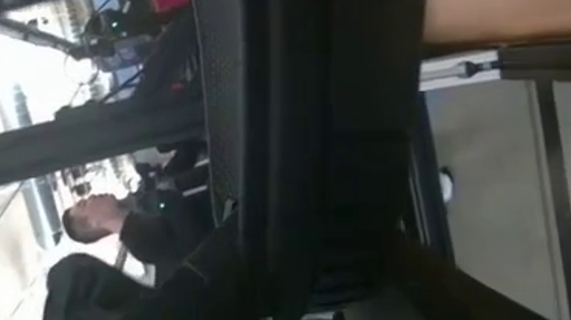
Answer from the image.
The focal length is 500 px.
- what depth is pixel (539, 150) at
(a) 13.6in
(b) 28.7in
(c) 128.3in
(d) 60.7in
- d
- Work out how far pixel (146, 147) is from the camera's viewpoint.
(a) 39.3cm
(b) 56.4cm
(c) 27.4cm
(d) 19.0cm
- a
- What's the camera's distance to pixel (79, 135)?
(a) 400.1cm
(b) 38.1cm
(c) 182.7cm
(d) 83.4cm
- b
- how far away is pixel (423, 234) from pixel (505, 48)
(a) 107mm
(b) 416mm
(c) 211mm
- c
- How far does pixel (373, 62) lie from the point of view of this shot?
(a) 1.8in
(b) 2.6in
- b
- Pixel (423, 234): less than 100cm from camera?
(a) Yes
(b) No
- a
